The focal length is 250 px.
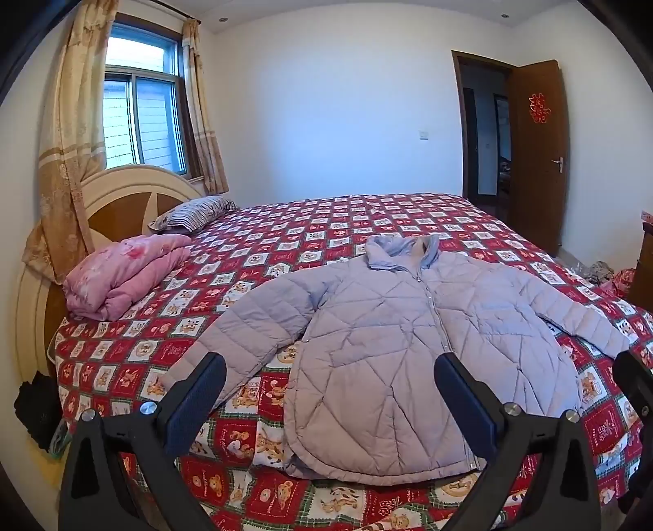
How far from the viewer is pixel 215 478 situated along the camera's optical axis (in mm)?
260

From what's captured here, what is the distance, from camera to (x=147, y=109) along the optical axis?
3.870 ft

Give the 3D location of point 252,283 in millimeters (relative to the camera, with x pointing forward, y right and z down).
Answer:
(711, -221, 5)

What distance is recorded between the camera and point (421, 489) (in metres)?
0.222

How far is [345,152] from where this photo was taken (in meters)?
2.239

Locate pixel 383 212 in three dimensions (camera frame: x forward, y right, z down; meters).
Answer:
(1.233, 0.279, -0.354)

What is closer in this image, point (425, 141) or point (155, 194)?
point (155, 194)

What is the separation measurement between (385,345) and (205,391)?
347 mm

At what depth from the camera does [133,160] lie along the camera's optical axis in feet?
3.908

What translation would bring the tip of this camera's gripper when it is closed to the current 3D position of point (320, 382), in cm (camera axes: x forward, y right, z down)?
(22.7, -1.1, 11.6)

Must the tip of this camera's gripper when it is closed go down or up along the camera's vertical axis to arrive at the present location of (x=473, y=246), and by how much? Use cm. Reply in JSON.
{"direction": "up", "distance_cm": 15.8}

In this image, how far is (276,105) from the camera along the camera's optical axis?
199.4 centimetres

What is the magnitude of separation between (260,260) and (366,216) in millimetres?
579

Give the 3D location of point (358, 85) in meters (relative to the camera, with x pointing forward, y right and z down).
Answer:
(1.880, 0.284, -1.898)

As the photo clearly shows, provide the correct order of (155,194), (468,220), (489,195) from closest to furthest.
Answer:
(468,220) < (155,194) < (489,195)

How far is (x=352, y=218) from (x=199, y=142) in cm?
161.7

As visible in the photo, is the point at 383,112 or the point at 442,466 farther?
the point at 383,112

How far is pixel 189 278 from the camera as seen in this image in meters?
0.801

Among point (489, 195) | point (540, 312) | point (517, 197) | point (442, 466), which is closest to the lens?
point (442, 466)

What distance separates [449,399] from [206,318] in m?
0.602

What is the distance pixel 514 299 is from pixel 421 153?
7.451 feet

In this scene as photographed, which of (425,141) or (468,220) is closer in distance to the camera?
(468,220)

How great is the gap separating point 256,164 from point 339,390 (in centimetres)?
248.6

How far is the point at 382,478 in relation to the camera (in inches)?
9.34

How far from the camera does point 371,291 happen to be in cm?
52.9

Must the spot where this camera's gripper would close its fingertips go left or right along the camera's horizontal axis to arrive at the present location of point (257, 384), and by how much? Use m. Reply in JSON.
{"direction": "left", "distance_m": 0.123}

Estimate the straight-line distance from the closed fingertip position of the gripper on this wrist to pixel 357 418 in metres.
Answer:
0.230
